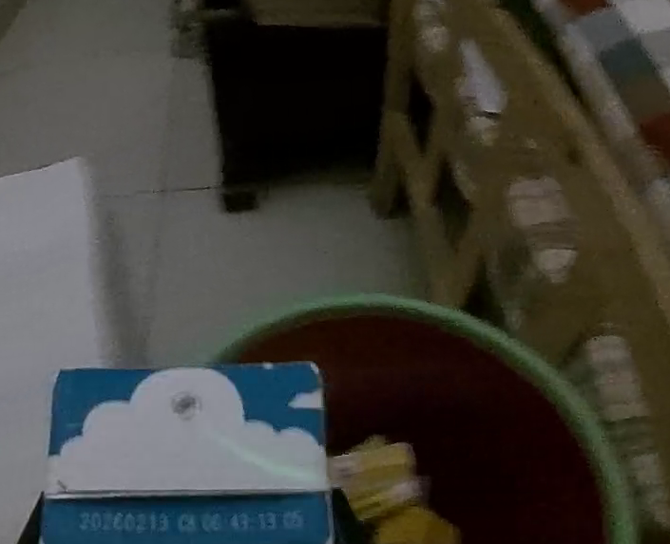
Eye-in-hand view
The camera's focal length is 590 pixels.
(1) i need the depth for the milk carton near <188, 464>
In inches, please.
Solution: roughly 3.4 in
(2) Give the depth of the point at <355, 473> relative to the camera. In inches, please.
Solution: roughly 14.6 in
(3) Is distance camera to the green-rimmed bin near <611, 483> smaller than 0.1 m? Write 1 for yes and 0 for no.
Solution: 0
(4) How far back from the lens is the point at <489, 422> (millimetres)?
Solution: roughly 336 mm
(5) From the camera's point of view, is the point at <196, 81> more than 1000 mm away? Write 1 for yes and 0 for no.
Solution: 1
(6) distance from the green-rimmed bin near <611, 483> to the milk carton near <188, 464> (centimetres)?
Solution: roughly 23.8 cm
